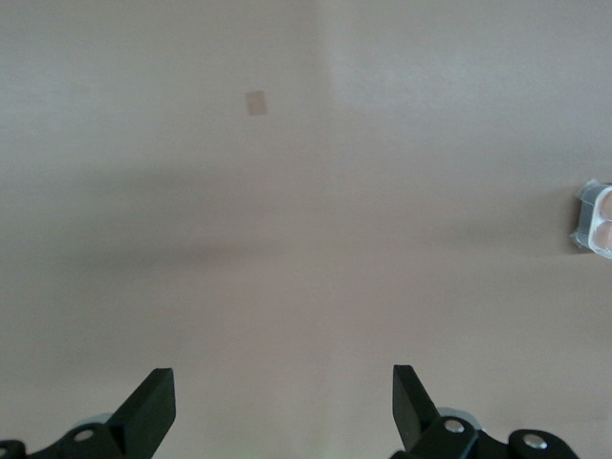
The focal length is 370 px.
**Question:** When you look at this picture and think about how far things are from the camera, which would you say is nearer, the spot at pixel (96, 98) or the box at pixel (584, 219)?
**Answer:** the spot at pixel (96, 98)

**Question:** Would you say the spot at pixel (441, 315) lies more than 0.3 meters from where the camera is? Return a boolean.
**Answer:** true

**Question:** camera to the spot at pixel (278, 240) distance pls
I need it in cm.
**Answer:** about 54.5 centimeters

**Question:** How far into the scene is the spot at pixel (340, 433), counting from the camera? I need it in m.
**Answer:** about 0.657 meters

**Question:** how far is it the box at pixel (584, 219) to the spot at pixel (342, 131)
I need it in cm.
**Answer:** about 38.8 centimeters

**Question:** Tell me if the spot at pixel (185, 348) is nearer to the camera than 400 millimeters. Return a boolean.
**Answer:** false

